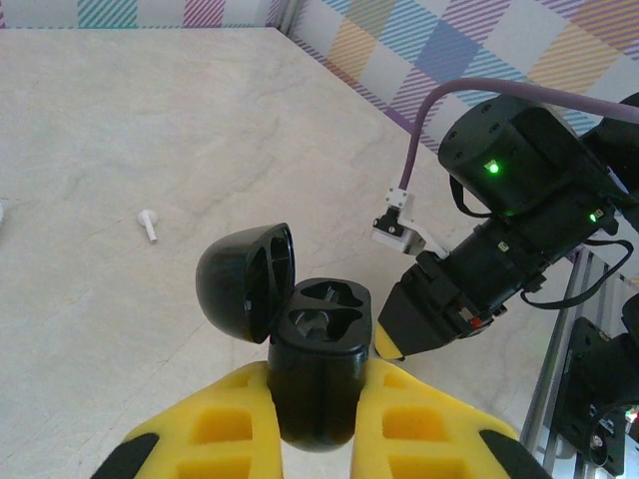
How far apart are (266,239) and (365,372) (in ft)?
0.11

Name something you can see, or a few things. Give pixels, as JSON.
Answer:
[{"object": "black charging case", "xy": [320, 333]}]

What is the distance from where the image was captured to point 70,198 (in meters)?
0.34

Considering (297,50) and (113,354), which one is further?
(297,50)

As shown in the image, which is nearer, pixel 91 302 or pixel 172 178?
pixel 91 302

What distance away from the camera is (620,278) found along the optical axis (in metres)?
0.65

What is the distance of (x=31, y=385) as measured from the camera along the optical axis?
24.1cm

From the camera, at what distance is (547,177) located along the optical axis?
24.7cm

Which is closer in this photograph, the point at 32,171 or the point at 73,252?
the point at 73,252

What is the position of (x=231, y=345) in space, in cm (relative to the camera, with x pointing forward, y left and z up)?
(30.9, 6.5, -8.3)

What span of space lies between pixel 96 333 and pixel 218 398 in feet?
0.82

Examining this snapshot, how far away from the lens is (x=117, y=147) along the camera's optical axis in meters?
0.40

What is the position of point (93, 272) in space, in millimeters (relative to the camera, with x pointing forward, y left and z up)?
(304, 172, -25)

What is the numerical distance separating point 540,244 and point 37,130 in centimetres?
45.3

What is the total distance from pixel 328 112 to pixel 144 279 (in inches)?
17.01

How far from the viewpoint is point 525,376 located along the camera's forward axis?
41.4 centimetres

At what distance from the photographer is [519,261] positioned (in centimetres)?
28.1

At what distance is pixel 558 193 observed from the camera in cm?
26.6
